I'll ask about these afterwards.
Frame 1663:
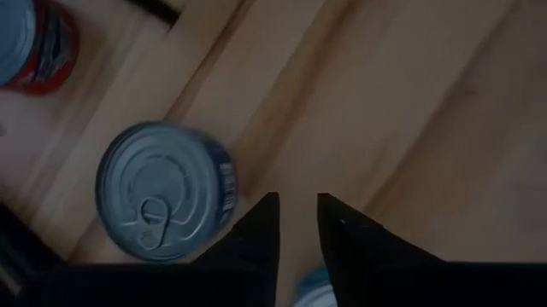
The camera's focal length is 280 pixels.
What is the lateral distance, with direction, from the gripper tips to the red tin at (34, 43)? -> Left: 183 mm
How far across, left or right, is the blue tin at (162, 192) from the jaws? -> Left: 79 mm
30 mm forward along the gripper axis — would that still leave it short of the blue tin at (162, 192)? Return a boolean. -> True
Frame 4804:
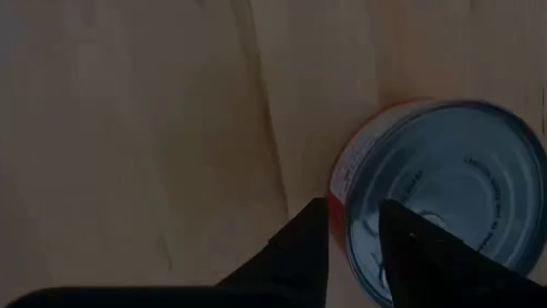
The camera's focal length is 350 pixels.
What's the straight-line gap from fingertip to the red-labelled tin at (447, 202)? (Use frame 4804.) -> 41 mm
